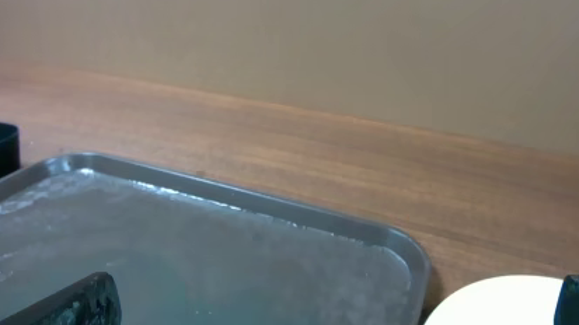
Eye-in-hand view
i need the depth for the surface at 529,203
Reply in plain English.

The surface at 529,203 sits 45.4 cm from the camera.

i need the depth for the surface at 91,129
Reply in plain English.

The surface at 91,129 sits 60.2 cm from the camera.

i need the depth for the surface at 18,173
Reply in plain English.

The surface at 18,173 sits 48.1 cm from the camera.

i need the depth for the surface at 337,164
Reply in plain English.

The surface at 337,164 sits 52.4 cm from the camera.

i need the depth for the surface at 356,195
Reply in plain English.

The surface at 356,195 sits 46.9 cm from the camera.

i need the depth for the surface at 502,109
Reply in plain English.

The surface at 502,109 sits 55.5 cm from the camera.

